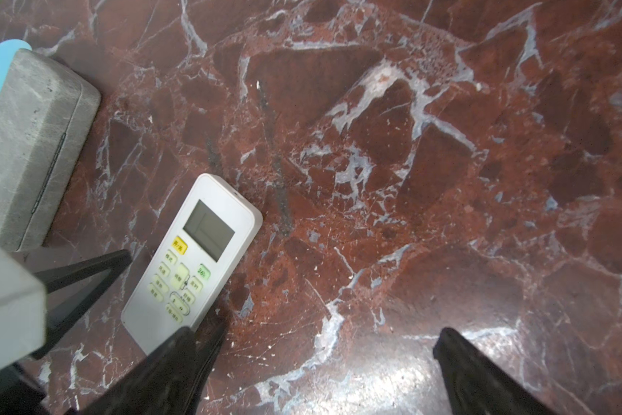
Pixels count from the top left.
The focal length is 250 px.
1. If the gripper visits the remote control near x=195, y=257 and then comes home, is the outward part of the trip rightward as seen from the wrist camera?
No
2. In a top-bottom mirrored copy of this photo, which side shows the remote control near x=195, y=257, right or left?
Left
